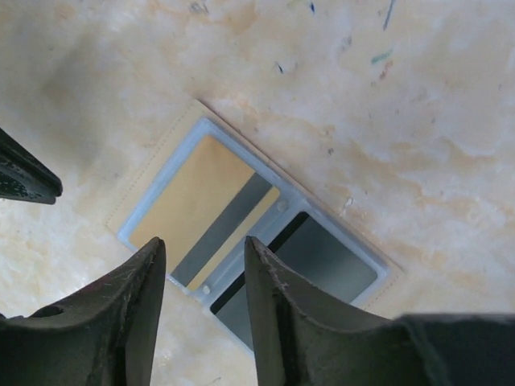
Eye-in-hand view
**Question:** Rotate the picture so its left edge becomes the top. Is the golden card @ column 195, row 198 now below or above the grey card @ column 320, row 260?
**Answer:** Above.

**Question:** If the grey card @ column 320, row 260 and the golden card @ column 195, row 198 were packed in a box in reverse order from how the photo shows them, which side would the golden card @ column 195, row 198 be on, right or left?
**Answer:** Right.

